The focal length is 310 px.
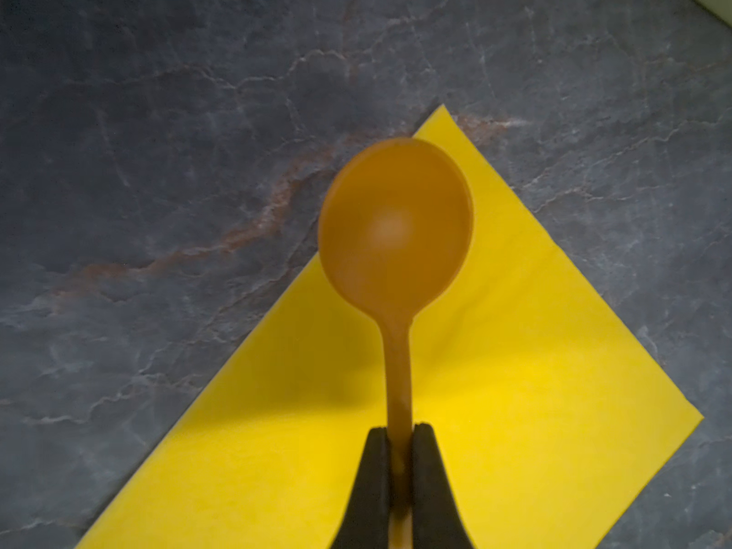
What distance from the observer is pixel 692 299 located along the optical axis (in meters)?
0.140

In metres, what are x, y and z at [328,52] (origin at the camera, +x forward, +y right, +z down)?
(0.106, -0.012, -0.071)

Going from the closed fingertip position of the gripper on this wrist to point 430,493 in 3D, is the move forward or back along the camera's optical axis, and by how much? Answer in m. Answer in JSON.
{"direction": "back", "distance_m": 0.027}

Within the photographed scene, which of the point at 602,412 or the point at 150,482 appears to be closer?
the point at 150,482

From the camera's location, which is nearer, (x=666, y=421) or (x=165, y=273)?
(x=165, y=273)

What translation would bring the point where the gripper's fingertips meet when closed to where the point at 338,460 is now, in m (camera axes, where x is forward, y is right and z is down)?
(0.034, -0.018, 0.021)

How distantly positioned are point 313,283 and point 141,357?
6.3 centimetres

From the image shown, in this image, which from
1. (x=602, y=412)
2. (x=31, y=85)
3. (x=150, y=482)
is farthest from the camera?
(x=602, y=412)

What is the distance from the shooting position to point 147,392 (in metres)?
0.118

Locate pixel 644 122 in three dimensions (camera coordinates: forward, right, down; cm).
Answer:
(12.2, 12.0, -6.1)

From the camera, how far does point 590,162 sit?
122 millimetres

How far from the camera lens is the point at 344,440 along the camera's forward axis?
127mm

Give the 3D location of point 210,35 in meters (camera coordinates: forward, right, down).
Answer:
(0.102, -0.049, -0.071)

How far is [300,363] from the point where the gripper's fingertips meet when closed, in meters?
0.045

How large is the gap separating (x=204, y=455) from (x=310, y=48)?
14.1 centimetres

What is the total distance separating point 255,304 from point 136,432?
0.060m

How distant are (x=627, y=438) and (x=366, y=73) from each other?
199 millimetres

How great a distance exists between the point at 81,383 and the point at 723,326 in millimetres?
284

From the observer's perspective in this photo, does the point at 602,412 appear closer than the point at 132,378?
No

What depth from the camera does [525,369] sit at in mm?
133

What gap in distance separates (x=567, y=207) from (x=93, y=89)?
172mm

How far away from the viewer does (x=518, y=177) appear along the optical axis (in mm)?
120

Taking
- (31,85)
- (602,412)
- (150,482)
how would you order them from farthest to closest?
1. (602,412)
2. (150,482)
3. (31,85)

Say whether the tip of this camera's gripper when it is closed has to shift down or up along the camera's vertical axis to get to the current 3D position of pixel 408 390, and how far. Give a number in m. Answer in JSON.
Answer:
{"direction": "up", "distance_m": 0.019}

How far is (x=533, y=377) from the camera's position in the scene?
134 millimetres

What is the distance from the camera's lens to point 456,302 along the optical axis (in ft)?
0.406

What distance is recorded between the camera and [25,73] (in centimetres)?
9.9
